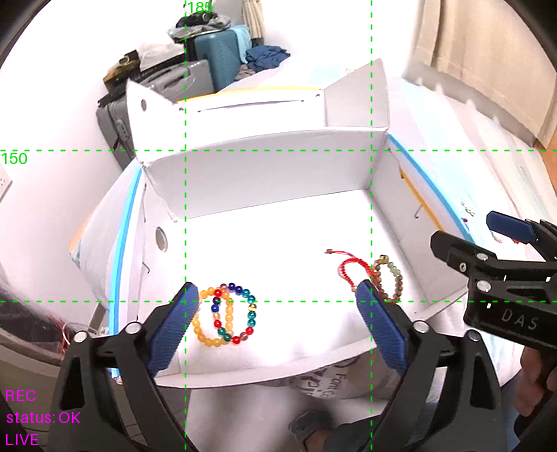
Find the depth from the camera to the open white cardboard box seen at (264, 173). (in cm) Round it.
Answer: ~28 cm
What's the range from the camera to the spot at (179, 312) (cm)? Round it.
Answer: ~9 cm
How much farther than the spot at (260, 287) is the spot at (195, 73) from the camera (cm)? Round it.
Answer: ~37 cm
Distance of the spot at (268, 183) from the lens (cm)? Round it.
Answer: ~29 cm
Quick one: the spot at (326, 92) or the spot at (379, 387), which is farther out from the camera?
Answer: The spot at (326, 92)
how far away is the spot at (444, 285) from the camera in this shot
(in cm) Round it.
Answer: ~20 cm
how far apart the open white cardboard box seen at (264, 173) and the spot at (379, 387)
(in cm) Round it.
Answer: ~31 cm
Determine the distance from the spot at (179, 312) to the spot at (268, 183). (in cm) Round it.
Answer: ~23 cm
